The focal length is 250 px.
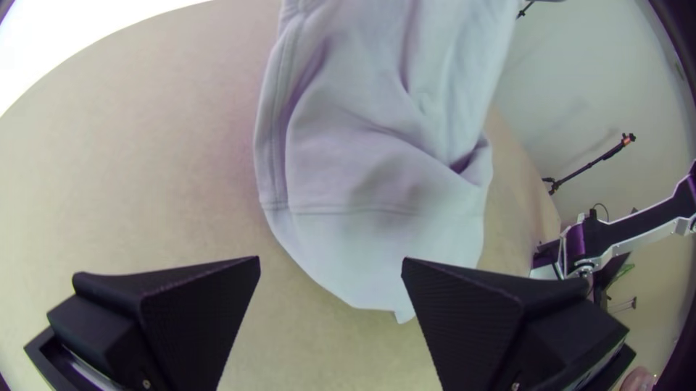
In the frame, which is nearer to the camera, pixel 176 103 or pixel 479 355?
pixel 479 355

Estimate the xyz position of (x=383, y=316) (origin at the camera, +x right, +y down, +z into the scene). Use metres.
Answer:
(0.043, 0.099, 0.190)

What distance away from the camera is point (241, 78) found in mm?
226

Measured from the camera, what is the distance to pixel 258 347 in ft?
0.485

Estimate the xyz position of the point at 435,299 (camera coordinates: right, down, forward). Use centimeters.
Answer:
(3.6, 3.5, 7.8)

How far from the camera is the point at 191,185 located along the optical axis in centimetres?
16.9

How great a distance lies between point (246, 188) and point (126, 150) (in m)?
0.116

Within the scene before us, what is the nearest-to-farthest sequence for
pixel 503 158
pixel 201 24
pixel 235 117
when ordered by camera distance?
1. pixel 235 117
2. pixel 201 24
3. pixel 503 158

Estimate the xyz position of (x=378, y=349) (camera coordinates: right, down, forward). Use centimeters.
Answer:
(3.8, 12.5, 17.8)

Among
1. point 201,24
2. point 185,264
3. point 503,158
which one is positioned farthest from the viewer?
point 503,158

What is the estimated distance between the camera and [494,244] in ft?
0.932

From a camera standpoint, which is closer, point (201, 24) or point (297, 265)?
point (297, 265)

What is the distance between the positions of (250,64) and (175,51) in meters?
0.098

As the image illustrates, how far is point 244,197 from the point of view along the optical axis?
0.183 metres

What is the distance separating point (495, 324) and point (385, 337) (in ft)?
0.533

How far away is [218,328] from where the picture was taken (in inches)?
2.68

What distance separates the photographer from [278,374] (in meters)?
0.145

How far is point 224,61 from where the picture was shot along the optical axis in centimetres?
22.7

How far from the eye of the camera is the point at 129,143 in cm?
15.9

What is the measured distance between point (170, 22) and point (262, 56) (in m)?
0.160

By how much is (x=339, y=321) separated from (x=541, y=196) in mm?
544

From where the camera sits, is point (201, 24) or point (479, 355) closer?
point (479, 355)

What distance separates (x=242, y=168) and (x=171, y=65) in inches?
6.20
